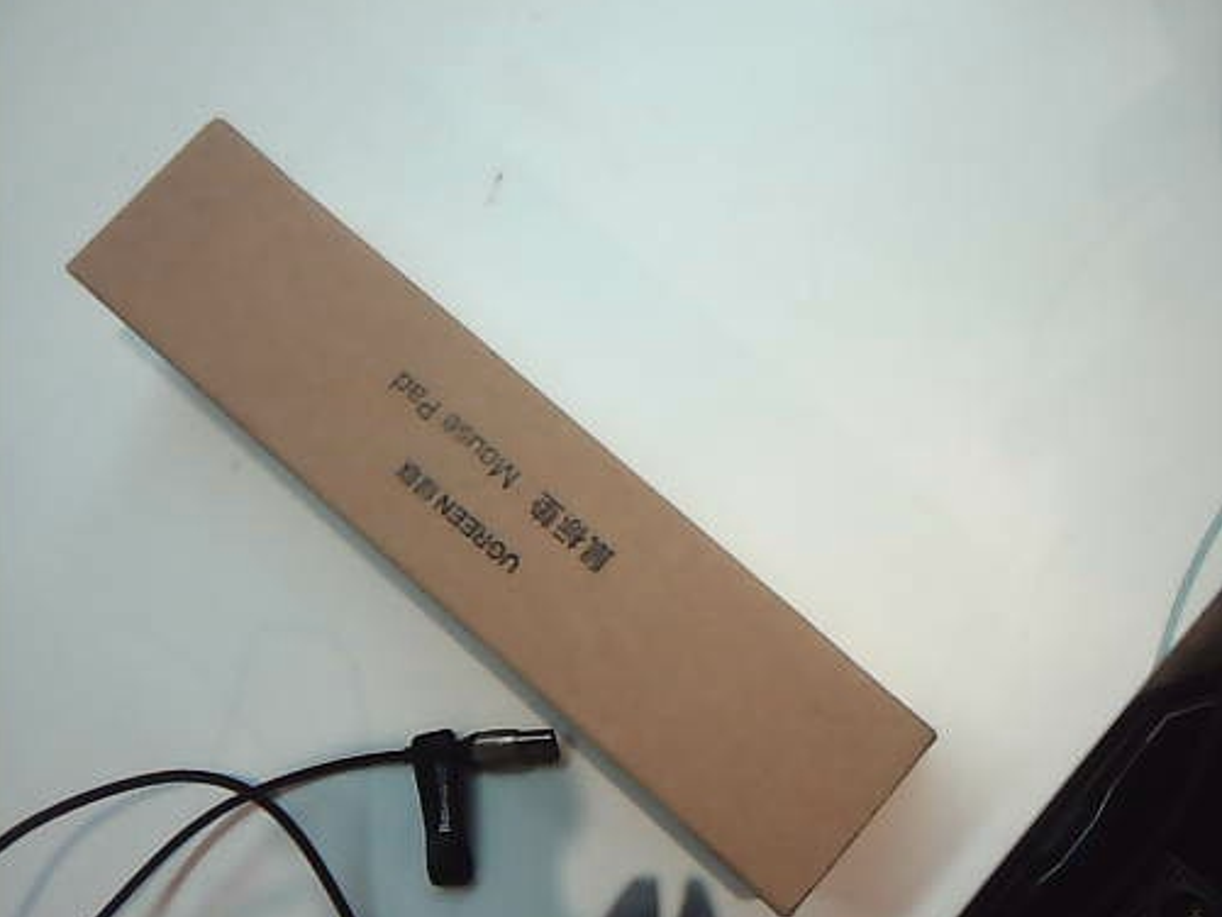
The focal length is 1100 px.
Q1. In the real world, how wide is the cardboard box seen at column 640, row 627?
A1. approx. 0.064 m

Q2. Depth to the cardboard box seen at column 640, row 627, please.
A2. approx. 0.319 m

Q3. The cardboard box seen at column 640, row 627 length?
A3. approx. 0.290 m

